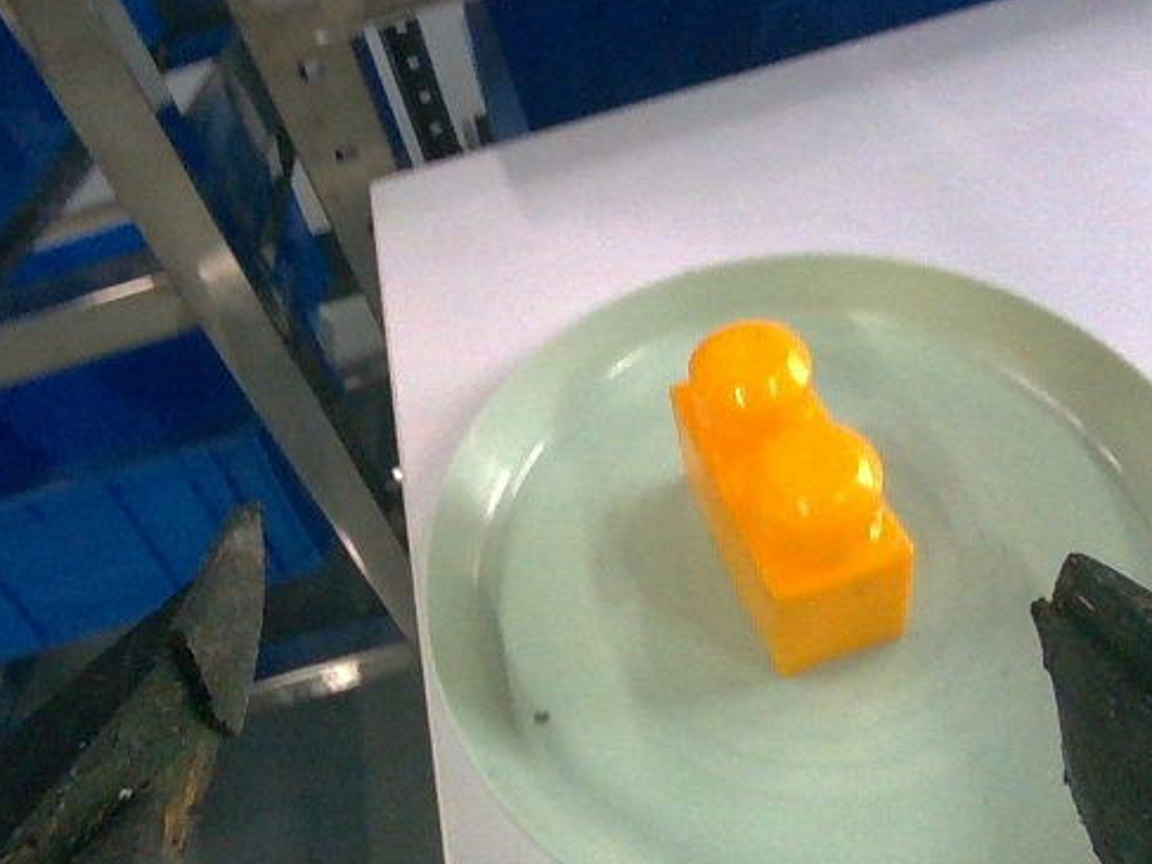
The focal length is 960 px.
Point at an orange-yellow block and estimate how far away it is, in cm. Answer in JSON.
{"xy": [817, 557], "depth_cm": 18.9}
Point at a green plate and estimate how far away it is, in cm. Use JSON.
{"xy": [871, 794], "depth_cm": 19.7}
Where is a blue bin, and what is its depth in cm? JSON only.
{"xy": [29, 517], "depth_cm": 78.1}
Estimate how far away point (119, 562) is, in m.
0.833
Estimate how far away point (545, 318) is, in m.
0.321
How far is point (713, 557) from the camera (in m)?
0.241
